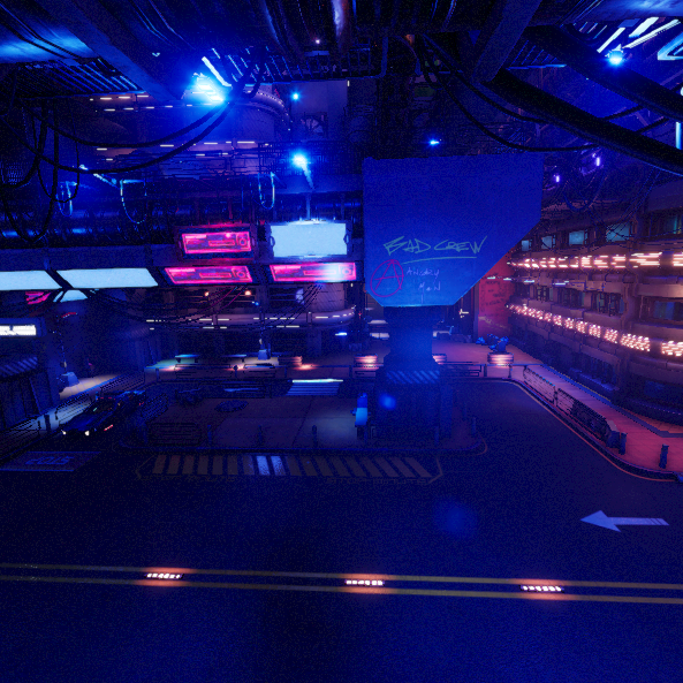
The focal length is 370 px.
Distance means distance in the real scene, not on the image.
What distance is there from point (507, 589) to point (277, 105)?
144 feet

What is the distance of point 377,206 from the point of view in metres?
15.5

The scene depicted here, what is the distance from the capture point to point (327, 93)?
4349 cm

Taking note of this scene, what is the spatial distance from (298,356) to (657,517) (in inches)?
1101

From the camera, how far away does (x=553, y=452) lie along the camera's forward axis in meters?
18.2

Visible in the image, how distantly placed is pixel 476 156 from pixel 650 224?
1325 cm

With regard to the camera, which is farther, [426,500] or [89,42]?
[426,500]

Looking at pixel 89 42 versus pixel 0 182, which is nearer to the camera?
pixel 89 42

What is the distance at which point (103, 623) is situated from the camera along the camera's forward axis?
404 inches

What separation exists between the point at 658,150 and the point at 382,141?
40.1 m

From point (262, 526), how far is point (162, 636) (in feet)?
14.3

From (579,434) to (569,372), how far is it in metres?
10.9

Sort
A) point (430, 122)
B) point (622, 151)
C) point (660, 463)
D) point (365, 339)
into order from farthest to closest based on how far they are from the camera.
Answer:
1. point (365, 339)
2. point (430, 122)
3. point (660, 463)
4. point (622, 151)

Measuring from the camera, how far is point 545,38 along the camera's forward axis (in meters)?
2.59

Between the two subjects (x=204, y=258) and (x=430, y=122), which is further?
(x=430, y=122)

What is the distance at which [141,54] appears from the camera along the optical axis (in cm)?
198

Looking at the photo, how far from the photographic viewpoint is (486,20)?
5.96 feet

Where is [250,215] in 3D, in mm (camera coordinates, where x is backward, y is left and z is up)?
(-16176, 3991, 5534)

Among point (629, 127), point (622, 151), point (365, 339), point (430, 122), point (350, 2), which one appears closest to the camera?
point (350, 2)

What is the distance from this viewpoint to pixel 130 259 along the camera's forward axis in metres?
17.2

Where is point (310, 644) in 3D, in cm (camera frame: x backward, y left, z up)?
(-944, 77, -760)

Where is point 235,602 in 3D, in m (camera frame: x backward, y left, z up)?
(-10.69, 3.00, -7.41)

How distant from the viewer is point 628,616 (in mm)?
9750
